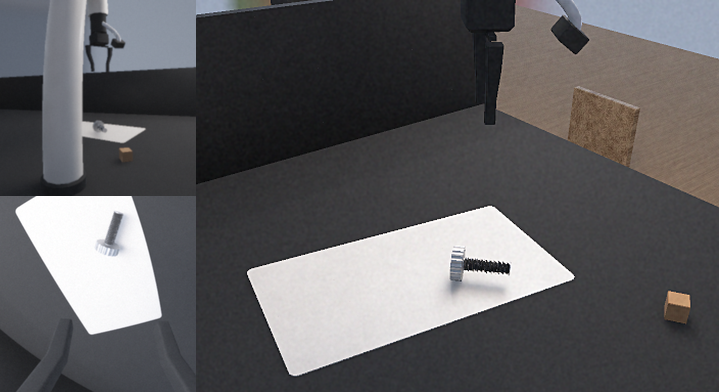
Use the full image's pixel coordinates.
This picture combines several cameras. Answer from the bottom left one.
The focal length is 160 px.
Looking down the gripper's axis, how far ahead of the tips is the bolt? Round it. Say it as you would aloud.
Twenty-one centimetres.
